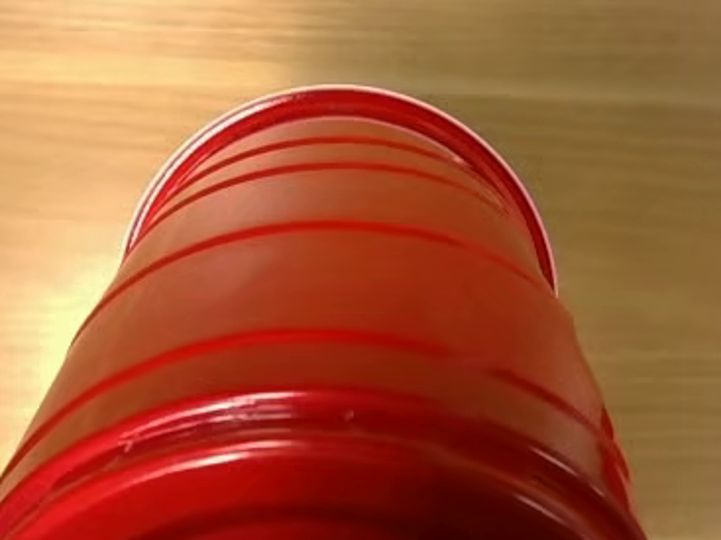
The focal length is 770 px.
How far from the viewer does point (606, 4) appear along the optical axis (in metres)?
0.267

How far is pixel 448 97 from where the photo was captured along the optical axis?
0.266 metres

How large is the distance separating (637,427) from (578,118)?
111mm

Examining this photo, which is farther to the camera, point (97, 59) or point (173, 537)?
point (97, 59)

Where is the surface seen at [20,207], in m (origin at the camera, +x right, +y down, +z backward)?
(-0.118, -0.022, -0.259)

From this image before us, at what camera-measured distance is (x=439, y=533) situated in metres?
0.061

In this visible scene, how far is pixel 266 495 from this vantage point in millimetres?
59

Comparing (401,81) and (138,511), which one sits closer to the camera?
(138,511)

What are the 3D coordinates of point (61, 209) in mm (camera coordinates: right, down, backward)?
(-104, -21, -260)

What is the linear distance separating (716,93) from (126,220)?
0.674 ft

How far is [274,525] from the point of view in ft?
0.197

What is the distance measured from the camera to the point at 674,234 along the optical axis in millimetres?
276

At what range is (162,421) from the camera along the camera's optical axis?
0.194 feet

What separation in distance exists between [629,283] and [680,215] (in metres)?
0.029

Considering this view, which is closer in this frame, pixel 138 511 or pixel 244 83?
pixel 138 511

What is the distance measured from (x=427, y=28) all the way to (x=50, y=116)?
13.1 cm

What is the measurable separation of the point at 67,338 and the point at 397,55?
0.150 metres

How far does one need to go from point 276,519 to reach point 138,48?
22.9cm

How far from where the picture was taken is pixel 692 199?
0.275 m

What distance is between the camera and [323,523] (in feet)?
0.198

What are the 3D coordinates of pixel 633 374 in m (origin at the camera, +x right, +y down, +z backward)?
(0.096, 0.037, -0.279)
